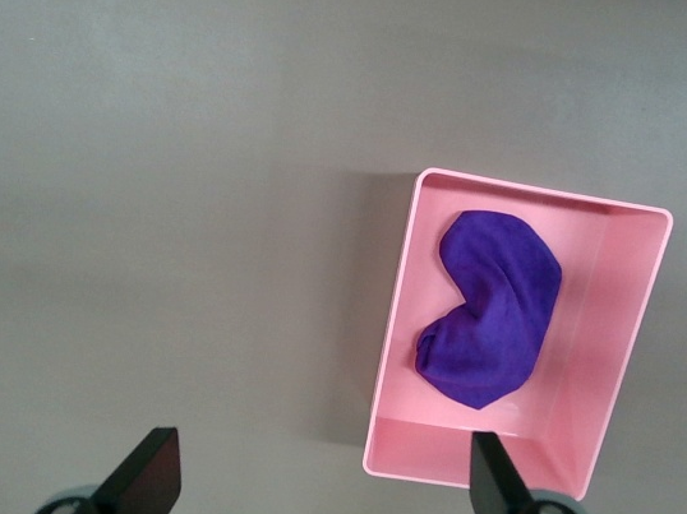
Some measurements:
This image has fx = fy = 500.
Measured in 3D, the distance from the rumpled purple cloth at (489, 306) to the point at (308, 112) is 28.6 cm.
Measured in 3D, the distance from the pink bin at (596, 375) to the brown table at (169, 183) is 51.2 cm.
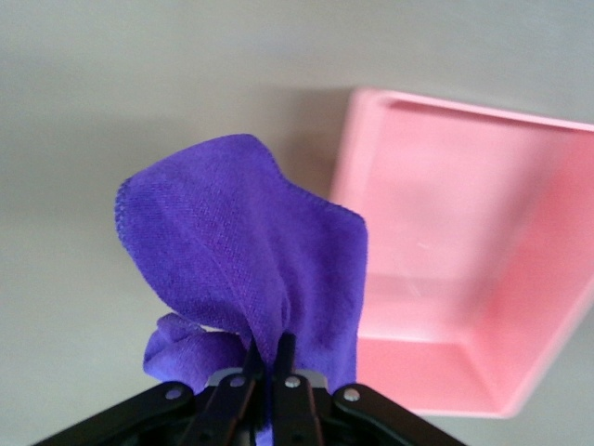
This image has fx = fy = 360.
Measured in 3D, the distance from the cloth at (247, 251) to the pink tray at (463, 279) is 34.8 cm.
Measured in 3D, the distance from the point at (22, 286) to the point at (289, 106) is 35.6 cm.
